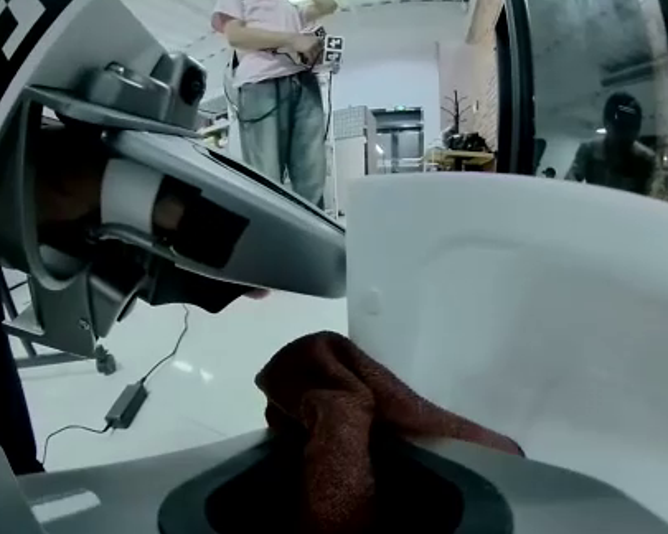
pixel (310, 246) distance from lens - 8.5cm.
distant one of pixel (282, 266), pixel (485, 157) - Pixel (485, 157).
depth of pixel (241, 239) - 7.5cm.
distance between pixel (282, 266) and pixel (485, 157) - 227.7cm.
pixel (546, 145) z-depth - 40.9cm.
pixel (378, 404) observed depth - 9.2cm.
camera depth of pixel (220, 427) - 39.6cm.
